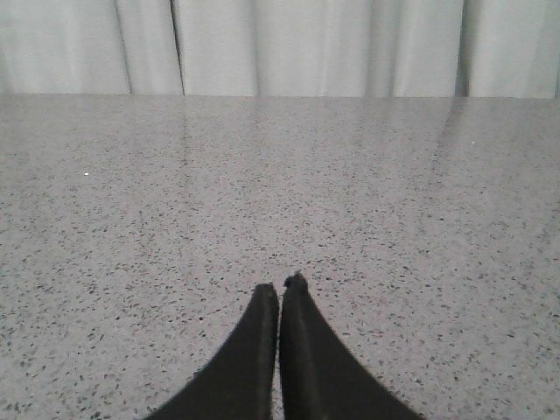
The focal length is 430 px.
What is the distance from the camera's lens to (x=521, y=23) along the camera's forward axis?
1.940ft

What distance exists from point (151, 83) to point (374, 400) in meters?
0.585

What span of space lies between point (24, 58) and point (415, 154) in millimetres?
507

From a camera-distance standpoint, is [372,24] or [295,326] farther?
[372,24]

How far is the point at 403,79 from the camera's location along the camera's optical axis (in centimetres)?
61.8

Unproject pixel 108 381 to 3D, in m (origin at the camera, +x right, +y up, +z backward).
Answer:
(-0.074, -0.080, -0.186)

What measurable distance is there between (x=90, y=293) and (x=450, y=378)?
0.606ft

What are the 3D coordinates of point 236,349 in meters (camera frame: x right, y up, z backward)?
(-0.008, -0.029, -0.081)

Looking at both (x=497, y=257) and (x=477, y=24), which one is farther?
(x=477, y=24)

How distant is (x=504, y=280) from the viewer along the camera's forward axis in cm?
25.3

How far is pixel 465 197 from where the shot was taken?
0.348 m

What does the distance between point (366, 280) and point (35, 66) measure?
53.6 cm

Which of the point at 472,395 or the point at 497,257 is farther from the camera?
the point at 497,257

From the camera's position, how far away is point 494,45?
0.610 m

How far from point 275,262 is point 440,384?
112mm

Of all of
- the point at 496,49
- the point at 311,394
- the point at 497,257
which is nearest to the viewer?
the point at 311,394

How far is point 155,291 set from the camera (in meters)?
0.238

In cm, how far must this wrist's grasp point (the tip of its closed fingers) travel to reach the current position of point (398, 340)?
11.6

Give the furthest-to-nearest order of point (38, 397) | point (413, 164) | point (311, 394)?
point (413, 164) > point (38, 397) > point (311, 394)

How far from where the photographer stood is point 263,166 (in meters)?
0.397

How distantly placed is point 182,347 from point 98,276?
0.078 meters

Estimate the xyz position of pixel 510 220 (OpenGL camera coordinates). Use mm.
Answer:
(167, -20, -316)

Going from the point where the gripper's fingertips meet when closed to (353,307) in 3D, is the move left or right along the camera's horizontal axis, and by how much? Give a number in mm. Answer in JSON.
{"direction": "right", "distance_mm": 39}

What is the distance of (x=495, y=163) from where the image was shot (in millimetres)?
413

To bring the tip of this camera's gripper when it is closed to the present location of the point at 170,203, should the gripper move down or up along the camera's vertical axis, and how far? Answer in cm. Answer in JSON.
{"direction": "up", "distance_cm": 2.5}

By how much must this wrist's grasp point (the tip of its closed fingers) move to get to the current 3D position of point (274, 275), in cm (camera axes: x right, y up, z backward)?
(-0.3, -1.5, -13.6)

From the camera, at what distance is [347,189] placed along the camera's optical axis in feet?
1.171
